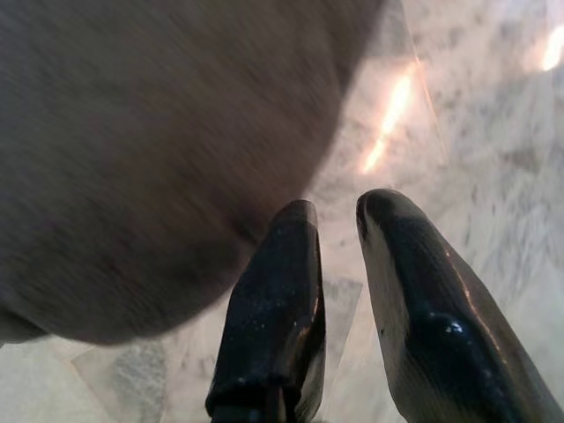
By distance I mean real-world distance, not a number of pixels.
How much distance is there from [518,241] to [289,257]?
3.327 feet

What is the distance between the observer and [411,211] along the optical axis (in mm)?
76

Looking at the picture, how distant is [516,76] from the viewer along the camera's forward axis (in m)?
0.841

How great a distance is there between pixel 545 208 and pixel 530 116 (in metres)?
0.241

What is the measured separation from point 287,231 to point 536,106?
1.050 meters

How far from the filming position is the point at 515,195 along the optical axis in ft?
2.861

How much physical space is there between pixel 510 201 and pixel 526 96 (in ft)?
0.841

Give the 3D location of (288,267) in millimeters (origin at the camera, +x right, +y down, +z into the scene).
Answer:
(1, 11, 65)

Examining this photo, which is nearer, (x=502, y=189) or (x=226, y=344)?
(x=226, y=344)

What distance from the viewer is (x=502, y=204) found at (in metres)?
0.856

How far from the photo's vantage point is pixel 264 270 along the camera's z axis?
2.57 inches

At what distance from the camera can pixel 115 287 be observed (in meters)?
0.088

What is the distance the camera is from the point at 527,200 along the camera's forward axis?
0.891 m

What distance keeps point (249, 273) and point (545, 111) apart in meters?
1.094

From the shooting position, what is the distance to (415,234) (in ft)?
0.222

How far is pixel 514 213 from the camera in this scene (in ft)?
2.873

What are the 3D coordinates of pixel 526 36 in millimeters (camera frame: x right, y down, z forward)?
(575, -400, 841)

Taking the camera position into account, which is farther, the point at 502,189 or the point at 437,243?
the point at 502,189

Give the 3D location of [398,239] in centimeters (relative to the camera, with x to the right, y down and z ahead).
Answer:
(2.3, 0.6, 6.9)
